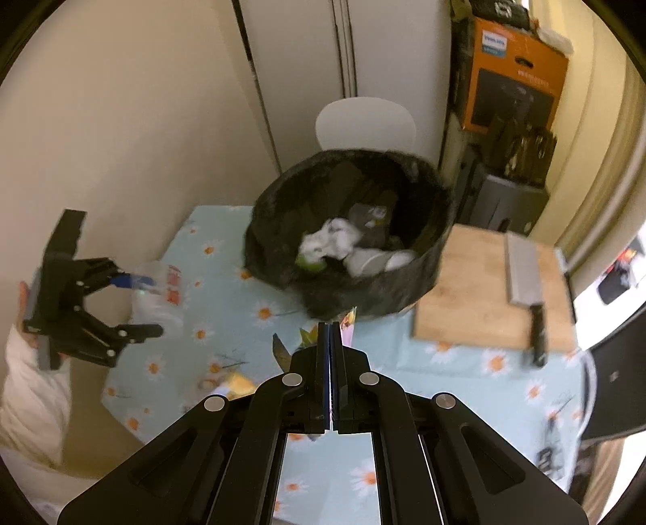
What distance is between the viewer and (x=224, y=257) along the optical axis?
51.2 cm

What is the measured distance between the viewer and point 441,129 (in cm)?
106.5

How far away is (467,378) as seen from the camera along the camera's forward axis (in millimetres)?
313

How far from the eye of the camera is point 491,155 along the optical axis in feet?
2.353

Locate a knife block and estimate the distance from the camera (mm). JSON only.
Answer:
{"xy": [521, 154], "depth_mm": 606}

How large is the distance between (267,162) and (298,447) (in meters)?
1.079

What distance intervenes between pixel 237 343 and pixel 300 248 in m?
0.197

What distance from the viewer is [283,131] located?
1.324 metres

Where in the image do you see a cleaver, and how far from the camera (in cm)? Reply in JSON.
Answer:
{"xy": [525, 283], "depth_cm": 35.6}

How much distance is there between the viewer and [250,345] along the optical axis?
394mm

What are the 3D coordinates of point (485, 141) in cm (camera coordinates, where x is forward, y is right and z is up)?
(73.1, 64.8, 50.1)

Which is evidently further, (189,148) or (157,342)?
(189,148)

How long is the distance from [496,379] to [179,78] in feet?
3.356

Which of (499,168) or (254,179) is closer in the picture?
(499,168)

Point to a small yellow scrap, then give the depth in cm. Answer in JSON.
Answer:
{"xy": [238, 382], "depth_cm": 29.8}

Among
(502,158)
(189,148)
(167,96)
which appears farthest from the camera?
(502,158)

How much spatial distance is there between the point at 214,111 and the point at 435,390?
0.948 m

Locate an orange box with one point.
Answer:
(513, 73)

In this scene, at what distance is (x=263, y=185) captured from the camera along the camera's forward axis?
3.445 ft

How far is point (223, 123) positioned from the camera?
710 millimetres

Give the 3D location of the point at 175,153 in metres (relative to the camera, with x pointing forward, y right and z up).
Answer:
(0.551, -0.411, 0.322)

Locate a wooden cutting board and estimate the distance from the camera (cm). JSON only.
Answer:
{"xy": [477, 283], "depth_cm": 38.3}
